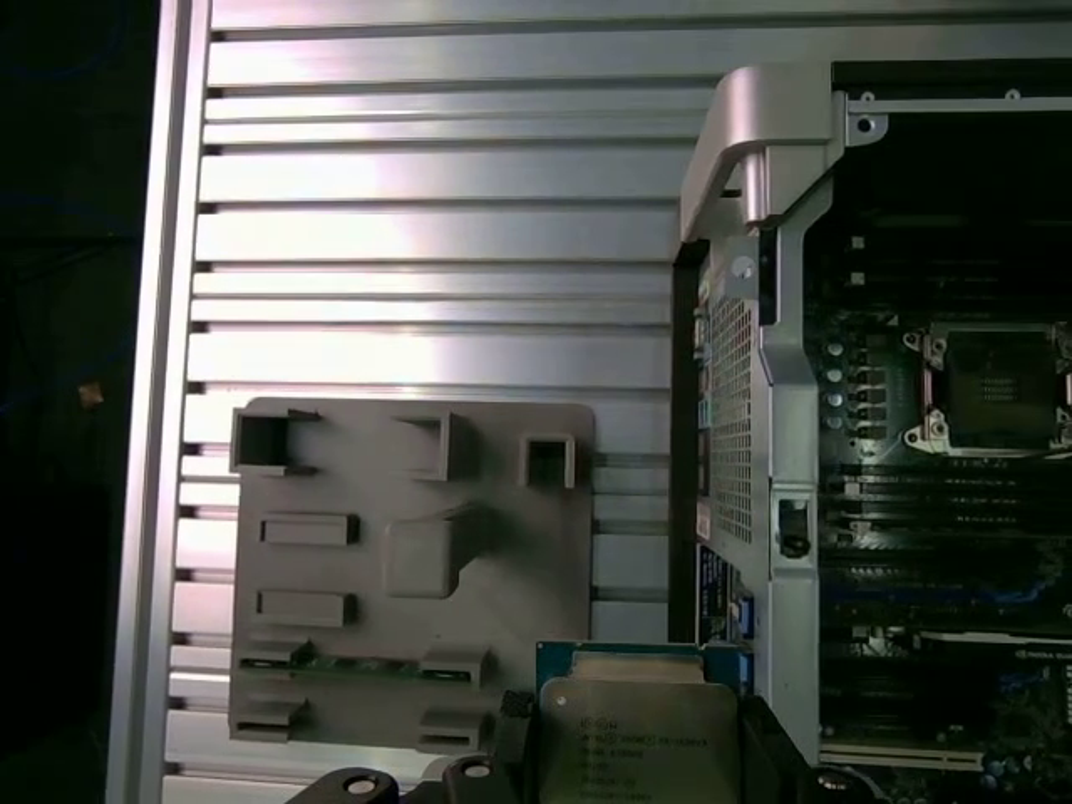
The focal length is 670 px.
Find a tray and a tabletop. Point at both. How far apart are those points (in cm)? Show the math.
Tray: at (521, 572), depth ≈ 39.0 cm
Tabletop: at (438, 252), depth ≈ 41.5 cm
Difference across the image ≈ 20.1 cm
Depth difference = 41.5 − 39.0 = 2.5 cm
Total distance = √(difference across the image² + depth difference²) = √(20.1² + 2.5²) = 20.3 cm
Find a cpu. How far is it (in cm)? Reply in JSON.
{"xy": [645, 729], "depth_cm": 14.2}
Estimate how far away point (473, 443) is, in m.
0.398
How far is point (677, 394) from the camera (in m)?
0.377
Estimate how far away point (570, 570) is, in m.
0.389
